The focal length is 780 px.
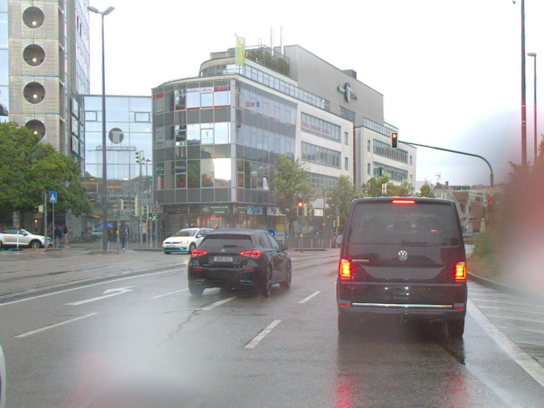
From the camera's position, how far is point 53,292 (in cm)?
1838

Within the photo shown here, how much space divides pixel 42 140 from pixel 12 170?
8.46 m

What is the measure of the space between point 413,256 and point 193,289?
24.1 feet

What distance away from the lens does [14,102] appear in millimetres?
78080

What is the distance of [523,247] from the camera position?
22.1 metres

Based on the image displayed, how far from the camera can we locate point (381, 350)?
10.5 meters

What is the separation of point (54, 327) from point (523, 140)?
920 inches

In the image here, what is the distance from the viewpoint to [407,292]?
10.5 m

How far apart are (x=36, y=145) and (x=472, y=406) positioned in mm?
68415

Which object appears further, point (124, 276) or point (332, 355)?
point (124, 276)

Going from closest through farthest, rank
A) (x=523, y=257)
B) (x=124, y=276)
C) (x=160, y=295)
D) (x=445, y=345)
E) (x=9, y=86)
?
(x=445, y=345)
(x=160, y=295)
(x=523, y=257)
(x=124, y=276)
(x=9, y=86)

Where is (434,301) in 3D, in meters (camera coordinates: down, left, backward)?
(1.26, -2.20, -10.44)

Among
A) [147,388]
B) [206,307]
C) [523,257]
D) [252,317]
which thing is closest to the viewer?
[147,388]

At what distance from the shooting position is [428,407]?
10241mm

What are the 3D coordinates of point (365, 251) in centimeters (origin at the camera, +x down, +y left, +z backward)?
(61, -129, -1062)

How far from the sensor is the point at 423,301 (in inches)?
412

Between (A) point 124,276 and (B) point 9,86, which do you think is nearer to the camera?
(A) point 124,276

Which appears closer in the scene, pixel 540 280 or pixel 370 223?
pixel 370 223

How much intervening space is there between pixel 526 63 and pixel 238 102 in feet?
169

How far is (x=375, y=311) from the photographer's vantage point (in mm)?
10608

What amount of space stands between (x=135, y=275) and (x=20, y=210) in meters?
51.2

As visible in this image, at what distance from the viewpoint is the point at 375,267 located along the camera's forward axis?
10.7 m

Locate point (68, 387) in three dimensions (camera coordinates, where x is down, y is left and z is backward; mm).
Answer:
(1705, 1974, -7686)
